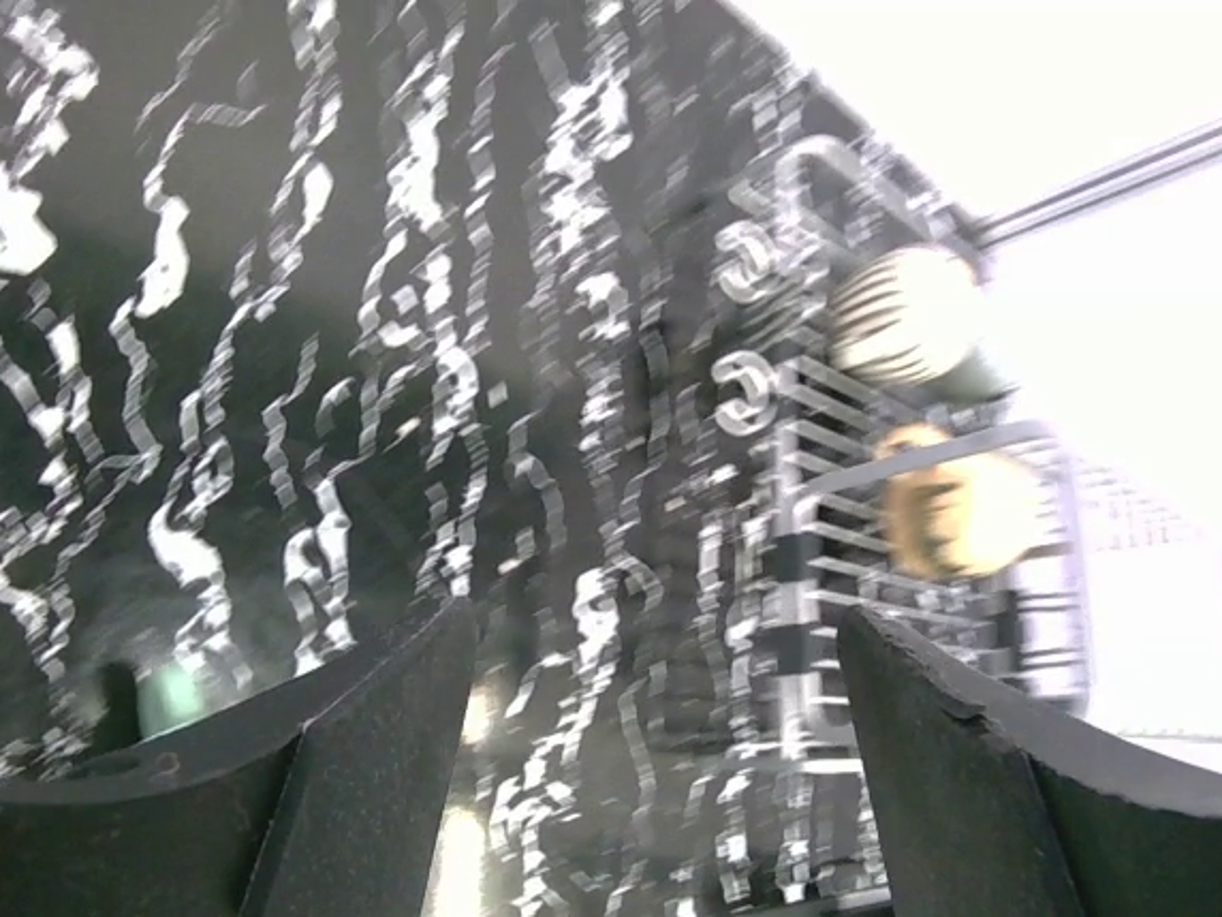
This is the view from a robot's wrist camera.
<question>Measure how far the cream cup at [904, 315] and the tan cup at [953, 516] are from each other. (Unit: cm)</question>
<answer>Just about 14.7 cm.</answer>
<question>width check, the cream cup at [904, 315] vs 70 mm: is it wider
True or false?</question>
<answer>true</answer>
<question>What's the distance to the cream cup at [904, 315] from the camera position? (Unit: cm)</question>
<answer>I'd say 58.7 cm.</answer>
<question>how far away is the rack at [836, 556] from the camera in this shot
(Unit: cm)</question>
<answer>Roughly 66.5 cm from the viewpoint.</answer>
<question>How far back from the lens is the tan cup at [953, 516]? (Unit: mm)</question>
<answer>It's 594 mm away.</answer>
